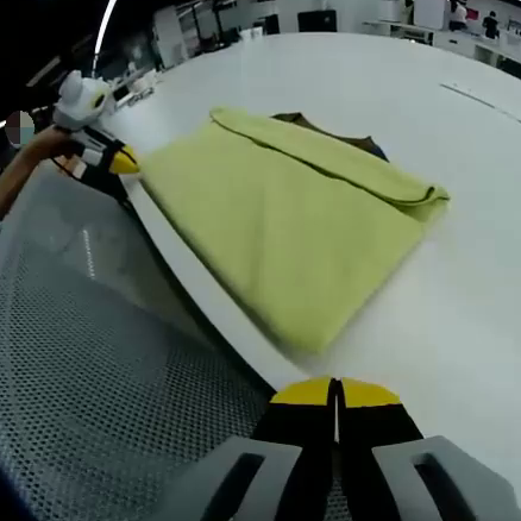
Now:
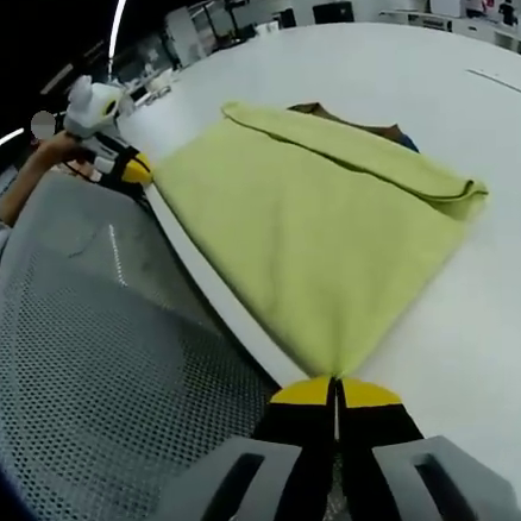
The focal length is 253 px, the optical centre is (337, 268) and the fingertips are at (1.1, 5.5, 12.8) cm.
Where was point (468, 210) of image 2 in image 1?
[430, 213]
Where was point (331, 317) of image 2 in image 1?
[304, 305]
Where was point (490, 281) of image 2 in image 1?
[448, 277]
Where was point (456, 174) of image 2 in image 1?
[420, 181]
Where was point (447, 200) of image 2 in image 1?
[412, 204]
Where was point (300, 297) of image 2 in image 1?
[274, 289]
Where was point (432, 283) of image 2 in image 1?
[392, 279]
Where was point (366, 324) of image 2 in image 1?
[334, 314]
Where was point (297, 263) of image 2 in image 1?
[272, 259]
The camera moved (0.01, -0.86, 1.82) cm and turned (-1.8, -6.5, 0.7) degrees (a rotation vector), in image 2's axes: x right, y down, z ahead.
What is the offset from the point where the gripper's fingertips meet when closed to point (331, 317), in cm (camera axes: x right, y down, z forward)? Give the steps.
In image 1: (304, 305)
Lens distortion: small
With the camera's turn undone = (304, 305) rotated by (1.8, 6.5, -0.7) degrees = (333, 297)
Disparity in y = 297 - 317 = -20 px
Pixels from centre = 297 - 268 = 29 px
Depth = (focal length * move down - pixels from centre * move ahead) / disparity = (253 * (-0.86) - 29 * 1.82) / (-20) = (-217.58 - 52.78) / (-20) = -270.36 / (-20) = 13.5 cm
Right of the camera = (x - centre x) * depth / focal length = (331 - 337) * 13.5 / 253 = -0.3 cm
Down from the camera = (y - centre y) * depth / focal length = (317 - 268) * 13.5 / 253 = 2.6 cm
Offset = (right, down, depth) - fingertips = (-0.3, 2.6, 13.5) - (1.1, 5.5, 12.8) = (-1.4, -2.9, 0.7) cm
Between the fingers? no
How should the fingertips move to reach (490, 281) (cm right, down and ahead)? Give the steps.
In image 1: (448, 277)
Lens distortion: too large to triangulate
Depth ~ 14.2 cm
Right of the camera ~ 9.9 cm
Down from the camera ~ 0.8 cm
Offset = (right, down, depth) - fingertips = (9.9, 0.8, 14.2) - (1.1, 5.5, 12.8) = (8.8, -4.7, 1.4) cm
Between the fingers? no
